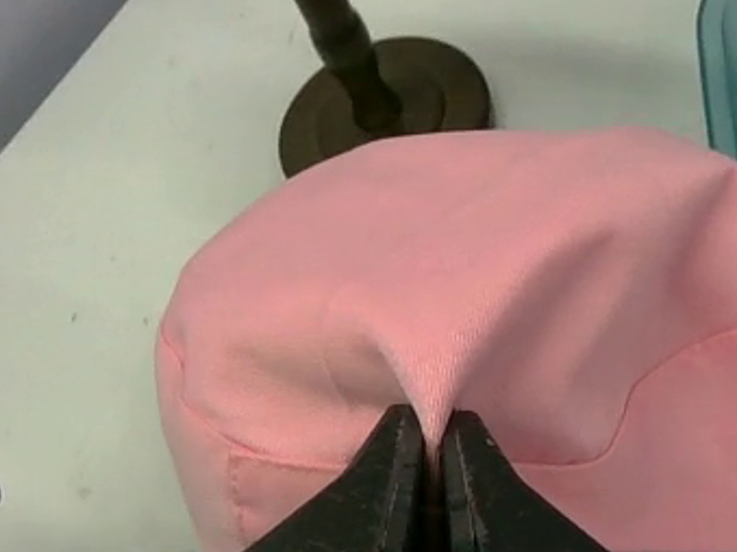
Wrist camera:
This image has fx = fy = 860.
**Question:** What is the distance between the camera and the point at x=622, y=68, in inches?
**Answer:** 22.7

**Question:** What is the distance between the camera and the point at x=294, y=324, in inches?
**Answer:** 6.3

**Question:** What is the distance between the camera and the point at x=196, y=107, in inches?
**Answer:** 27.5

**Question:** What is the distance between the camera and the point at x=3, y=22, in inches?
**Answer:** 30.0

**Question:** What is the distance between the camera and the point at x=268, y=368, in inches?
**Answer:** 6.3

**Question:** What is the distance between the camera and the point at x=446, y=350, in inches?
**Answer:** 5.7

